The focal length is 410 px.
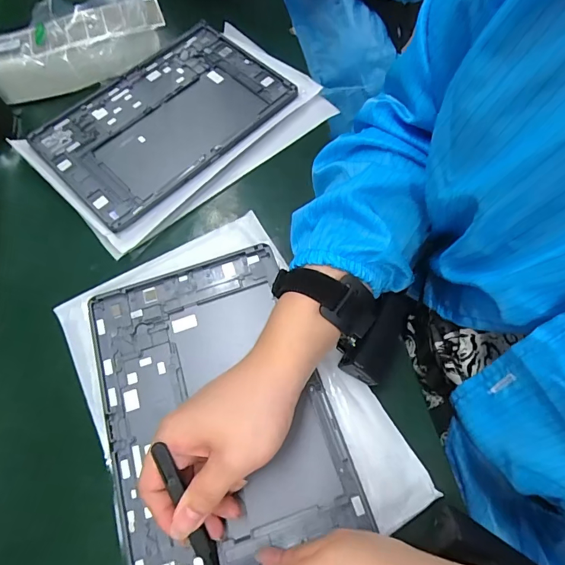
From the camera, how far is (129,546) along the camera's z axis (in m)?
0.283

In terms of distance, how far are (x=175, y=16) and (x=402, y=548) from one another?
617mm

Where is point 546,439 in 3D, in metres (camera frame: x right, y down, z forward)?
(0.152, 0.090, 0.233)

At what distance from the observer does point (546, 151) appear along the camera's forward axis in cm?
17.7

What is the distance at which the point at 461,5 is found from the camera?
21.6 cm

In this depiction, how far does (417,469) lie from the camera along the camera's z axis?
0.965ft

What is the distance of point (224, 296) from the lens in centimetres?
35.9

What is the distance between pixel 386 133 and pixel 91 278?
297 mm

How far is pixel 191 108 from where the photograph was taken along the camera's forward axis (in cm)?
46.0

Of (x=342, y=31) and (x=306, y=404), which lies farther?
(x=342, y=31)

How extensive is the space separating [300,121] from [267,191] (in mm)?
96

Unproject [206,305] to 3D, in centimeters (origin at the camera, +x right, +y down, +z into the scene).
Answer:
(-6.7, 2.0, 35.7)

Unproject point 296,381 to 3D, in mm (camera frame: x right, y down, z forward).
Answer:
(9, 63, 257)

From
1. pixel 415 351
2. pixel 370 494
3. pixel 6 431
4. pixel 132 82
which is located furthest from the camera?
pixel 132 82

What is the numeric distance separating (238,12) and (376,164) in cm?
36.2

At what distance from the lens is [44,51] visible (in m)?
0.463

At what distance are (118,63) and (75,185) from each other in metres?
0.183

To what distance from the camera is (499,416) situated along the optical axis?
262 millimetres

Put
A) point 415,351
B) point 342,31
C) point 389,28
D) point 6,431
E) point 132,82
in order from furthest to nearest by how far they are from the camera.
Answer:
point 389,28 → point 342,31 → point 132,82 → point 415,351 → point 6,431

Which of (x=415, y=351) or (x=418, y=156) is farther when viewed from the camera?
(x=415, y=351)

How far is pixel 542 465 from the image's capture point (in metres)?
0.235

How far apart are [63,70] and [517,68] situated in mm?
489

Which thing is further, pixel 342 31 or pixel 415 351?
pixel 342 31
